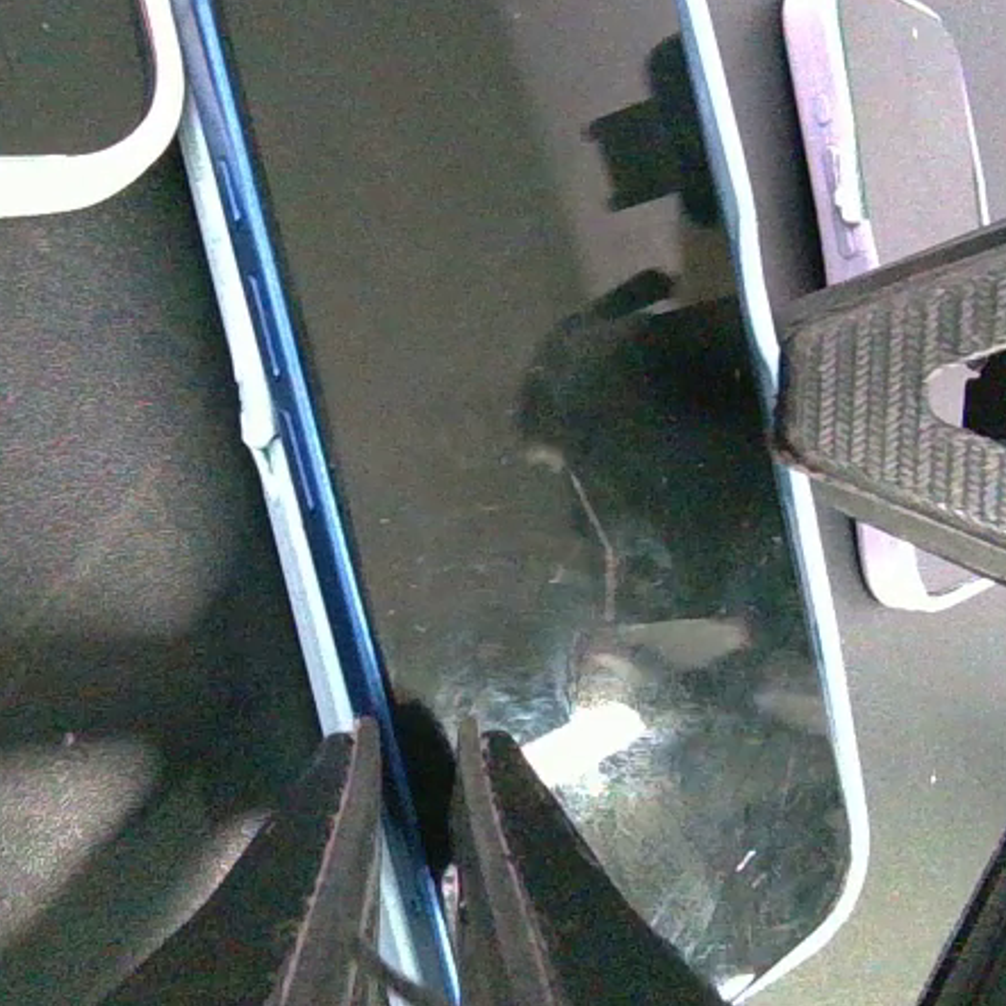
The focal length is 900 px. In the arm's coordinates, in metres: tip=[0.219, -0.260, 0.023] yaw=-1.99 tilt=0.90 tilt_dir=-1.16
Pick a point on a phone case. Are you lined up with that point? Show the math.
Phone case: at (809, 10)
Spot straight below the gripper: (396, 775)
Gap right in the picture ≈ 0.116 m
Gap up in the picture ≈ 0.152 m
Picture right, in the arm's axes = (cos(yaw), sin(yaw)) = (cos(-1.99), sin(-1.99)) = (-0.407, -0.913)
Picture up, in the arm's axes = (-sin(yaw), cos(yaw)) = (0.913, -0.407)
Move = gap right · picture right + gap up · picture up = 0.116 · (-0.407, -0.913) + 0.152 · (0.913, -0.407) = (0.092, -0.168) m
New position = tip + move = (0.219, -0.260) + (0.092, -0.168) = (0.311, -0.428) m
Distance to move = √(0.092² + (-0.168)²) = 0.192 m
Lined up (within 0.02 m)? 0.192 ≥ 0.02, so no
